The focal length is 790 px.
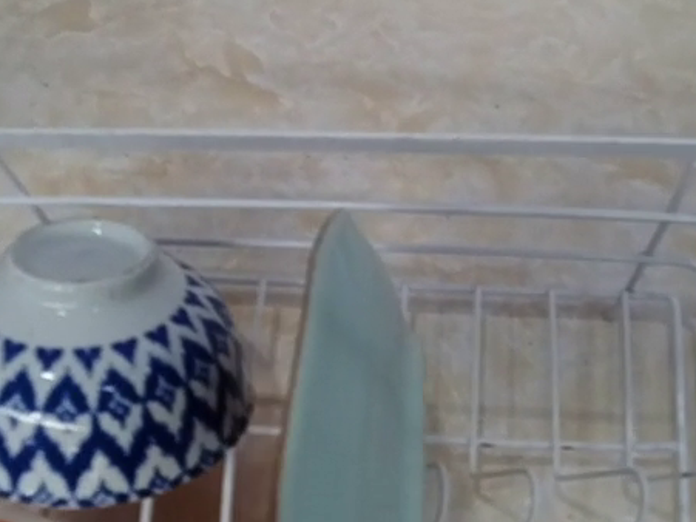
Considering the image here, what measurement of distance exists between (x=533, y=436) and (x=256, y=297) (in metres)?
0.133

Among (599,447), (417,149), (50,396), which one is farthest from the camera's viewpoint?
(599,447)

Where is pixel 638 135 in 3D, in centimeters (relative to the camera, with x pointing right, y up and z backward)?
(13.7, 5.9, -35.6)

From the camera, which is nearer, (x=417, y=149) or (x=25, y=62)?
(x=417, y=149)

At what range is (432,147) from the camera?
23.6 centimetres

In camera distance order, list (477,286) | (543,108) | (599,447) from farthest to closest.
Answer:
(543,108)
(477,286)
(599,447)

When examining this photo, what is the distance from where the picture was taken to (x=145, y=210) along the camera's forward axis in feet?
1.207

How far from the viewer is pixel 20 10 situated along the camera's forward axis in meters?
0.425

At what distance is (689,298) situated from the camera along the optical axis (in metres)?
0.326

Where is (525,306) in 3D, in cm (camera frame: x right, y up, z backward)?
(7.6, -2.0, -33.3)

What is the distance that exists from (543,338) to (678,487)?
0.272ft

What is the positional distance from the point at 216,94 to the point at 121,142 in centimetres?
14.5

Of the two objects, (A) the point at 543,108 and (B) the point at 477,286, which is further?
(A) the point at 543,108

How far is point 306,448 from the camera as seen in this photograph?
120 mm

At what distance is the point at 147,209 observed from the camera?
368 millimetres

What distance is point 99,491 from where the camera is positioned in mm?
221

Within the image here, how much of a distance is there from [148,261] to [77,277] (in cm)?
2.4

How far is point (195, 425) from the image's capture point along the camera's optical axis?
0.774 ft

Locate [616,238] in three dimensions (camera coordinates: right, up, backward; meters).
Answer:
(0.119, 0.010, -0.339)

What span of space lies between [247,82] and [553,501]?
0.799ft

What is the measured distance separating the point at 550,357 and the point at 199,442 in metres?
0.157

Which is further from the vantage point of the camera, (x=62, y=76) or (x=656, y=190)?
(x=62, y=76)

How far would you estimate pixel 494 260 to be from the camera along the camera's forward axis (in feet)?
1.120
